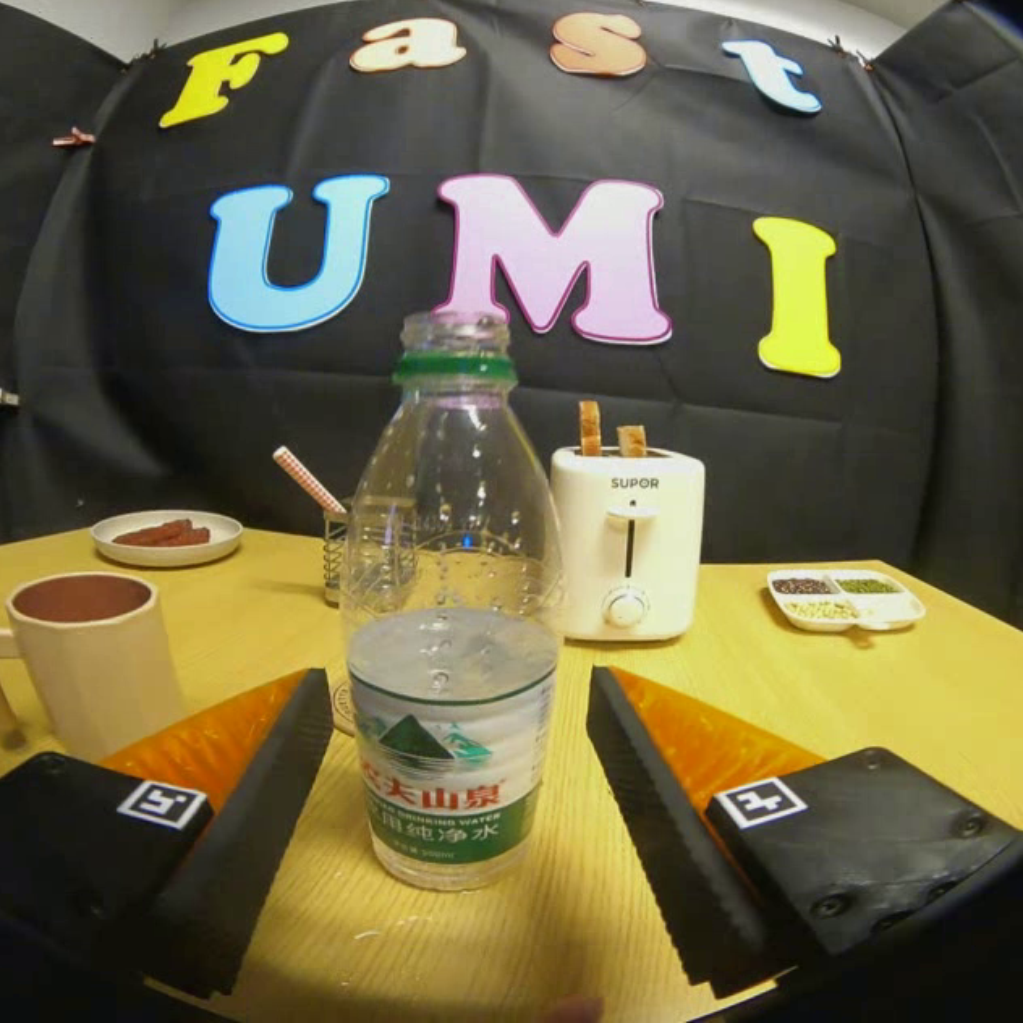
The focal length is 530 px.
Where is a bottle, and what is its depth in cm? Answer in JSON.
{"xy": [449, 583], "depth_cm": 12.7}
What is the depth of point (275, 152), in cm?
75.6
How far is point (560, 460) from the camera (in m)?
0.394
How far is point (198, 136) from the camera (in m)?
0.779
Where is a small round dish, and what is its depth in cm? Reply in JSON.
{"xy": [140, 556], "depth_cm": 50.5}
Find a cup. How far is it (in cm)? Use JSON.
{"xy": [83, 632], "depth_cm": 15.0}
